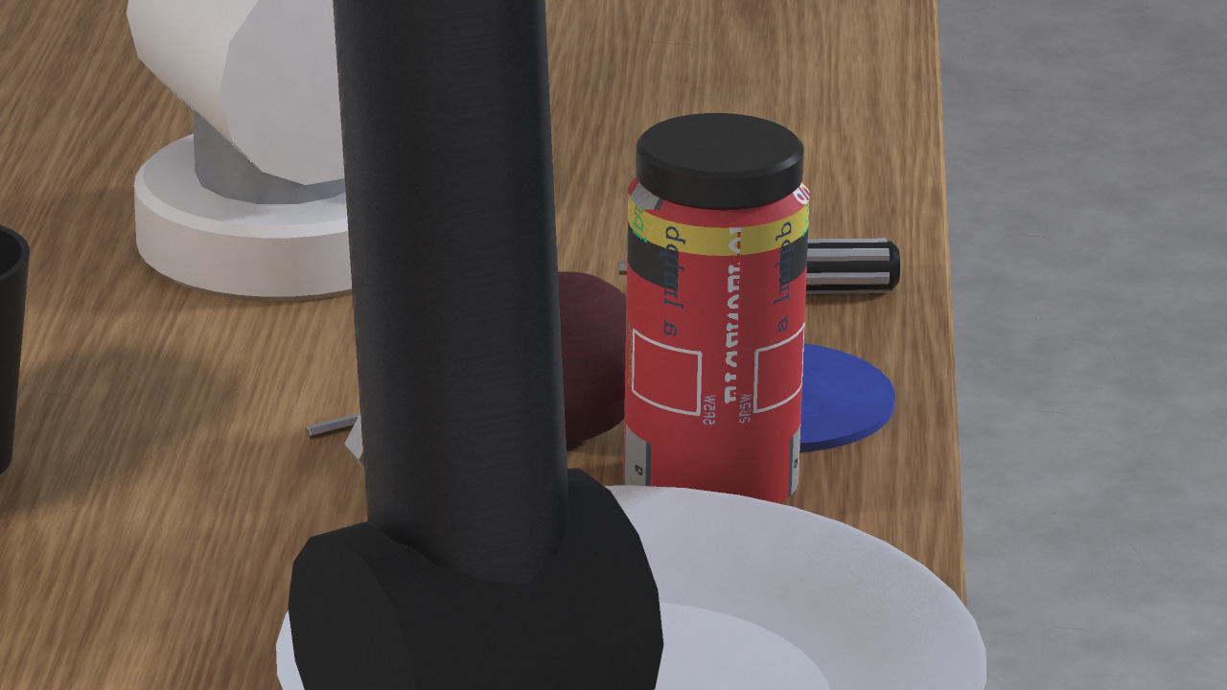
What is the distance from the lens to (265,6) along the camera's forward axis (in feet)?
5.20

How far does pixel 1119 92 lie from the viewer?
12.353 feet

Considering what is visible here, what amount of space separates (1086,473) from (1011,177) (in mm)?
601

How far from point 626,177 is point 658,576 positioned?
0.40 meters

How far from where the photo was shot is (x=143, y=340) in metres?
1.60

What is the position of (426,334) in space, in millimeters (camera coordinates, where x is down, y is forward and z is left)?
(-2, 932, 45)

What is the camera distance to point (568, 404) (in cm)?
148.9

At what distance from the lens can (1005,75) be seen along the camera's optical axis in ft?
12.48

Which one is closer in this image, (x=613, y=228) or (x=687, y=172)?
(x=687, y=172)

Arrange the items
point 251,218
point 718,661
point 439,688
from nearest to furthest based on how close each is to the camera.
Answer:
1. point 439,688
2. point 718,661
3. point 251,218

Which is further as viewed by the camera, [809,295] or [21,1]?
[21,1]

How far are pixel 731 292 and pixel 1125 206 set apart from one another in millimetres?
2135

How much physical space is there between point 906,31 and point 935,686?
27.10 inches

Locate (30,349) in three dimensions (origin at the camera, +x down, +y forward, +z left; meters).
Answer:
(0.002, 1.595, 0.240)

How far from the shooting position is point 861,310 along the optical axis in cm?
164.2

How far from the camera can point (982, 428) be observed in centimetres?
309.0

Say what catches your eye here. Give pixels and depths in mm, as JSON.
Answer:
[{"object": "jar", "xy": [716, 307], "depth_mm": 1418}]

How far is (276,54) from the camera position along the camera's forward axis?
1596 mm
